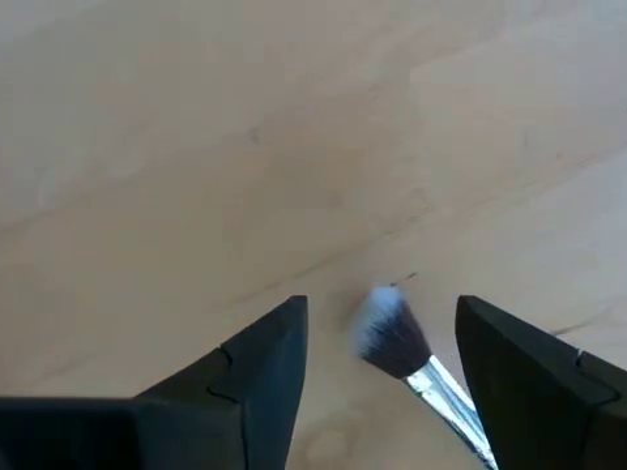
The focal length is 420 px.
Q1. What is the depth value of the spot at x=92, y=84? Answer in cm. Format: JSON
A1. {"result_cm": 13.7}

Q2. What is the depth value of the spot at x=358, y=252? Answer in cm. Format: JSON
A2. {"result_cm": 14.7}

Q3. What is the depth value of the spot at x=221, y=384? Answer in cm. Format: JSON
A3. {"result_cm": 6.1}

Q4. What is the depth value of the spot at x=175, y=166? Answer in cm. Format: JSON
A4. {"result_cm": 14.1}

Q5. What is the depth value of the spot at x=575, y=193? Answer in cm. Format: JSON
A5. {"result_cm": 14.6}

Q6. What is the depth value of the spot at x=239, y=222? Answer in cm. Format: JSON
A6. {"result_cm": 14.5}

